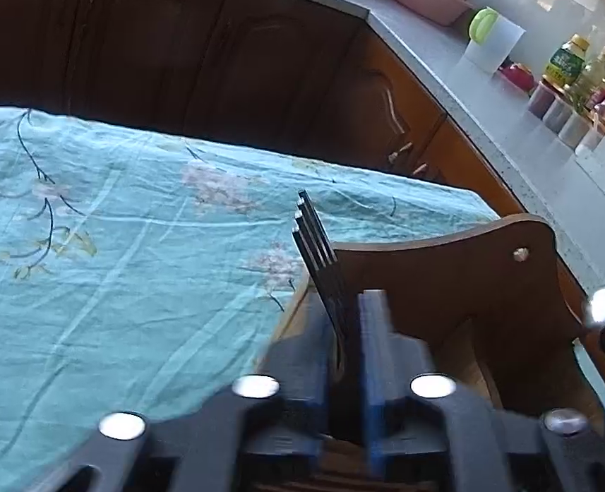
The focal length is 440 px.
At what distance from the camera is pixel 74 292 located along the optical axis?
0.25 m

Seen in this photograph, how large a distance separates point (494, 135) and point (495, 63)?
54.2cm

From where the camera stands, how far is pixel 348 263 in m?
0.15

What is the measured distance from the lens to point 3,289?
0.736 feet

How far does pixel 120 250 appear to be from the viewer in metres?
0.28

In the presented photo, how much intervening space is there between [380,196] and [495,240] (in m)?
0.30

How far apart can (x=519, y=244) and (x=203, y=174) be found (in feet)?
0.92

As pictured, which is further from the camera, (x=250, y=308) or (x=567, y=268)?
(x=567, y=268)

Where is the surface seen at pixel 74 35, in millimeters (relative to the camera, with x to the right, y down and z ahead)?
(-564, -482, 857)

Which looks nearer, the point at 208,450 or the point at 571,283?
the point at 208,450

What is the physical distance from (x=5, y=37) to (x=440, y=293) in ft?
3.73

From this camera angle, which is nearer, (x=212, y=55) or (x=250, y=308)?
(x=250, y=308)

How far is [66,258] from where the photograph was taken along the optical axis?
26.2 centimetres

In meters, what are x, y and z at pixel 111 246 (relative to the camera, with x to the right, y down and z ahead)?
(-0.133, 0.003, 0.284)

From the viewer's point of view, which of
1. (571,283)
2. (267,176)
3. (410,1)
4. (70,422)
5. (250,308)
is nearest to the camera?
(70,422)

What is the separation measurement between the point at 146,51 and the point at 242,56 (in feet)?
0.80

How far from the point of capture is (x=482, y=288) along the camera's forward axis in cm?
16.0

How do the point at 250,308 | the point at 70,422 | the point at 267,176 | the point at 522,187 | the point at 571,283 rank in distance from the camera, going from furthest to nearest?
the point at 522,187
the point at 571,283
the point at 267,176
the point at 250,308
the point at 70,422

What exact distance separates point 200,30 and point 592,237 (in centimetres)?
93.2

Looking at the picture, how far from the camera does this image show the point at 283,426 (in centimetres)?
8.1

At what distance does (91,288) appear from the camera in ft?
0.84

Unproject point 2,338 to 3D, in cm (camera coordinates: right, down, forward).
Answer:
(-17.4, 5.9, 20.6)

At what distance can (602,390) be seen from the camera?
1.214 ft
